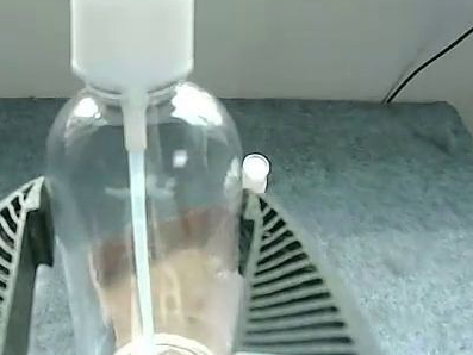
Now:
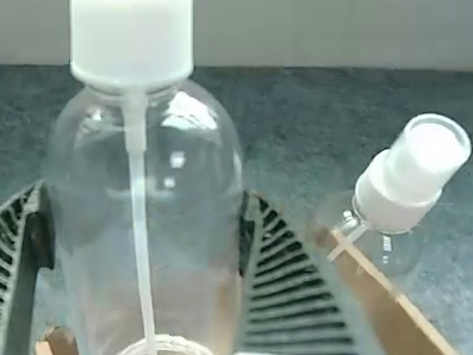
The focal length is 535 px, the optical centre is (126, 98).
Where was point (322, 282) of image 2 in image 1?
on the gripper
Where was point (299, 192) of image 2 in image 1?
hidden
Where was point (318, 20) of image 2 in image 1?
[251, 69]
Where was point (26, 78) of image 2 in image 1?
[56, 107]
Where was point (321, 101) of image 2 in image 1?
[251, 123]
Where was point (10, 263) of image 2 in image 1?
on the gripper
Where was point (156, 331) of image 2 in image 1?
moved
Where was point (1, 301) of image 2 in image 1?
on the gripper
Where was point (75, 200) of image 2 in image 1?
moved
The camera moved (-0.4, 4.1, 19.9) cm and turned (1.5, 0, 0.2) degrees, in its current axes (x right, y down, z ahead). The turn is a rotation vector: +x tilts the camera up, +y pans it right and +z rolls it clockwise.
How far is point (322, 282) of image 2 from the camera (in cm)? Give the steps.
In image 1: it moves with the camera, so can't triangulate
Depth by eye ≈ 9.3 cm
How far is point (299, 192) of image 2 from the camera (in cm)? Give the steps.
In image 1: hidden, so can't triangulate
Depth by eye ≈ 33.3 cm
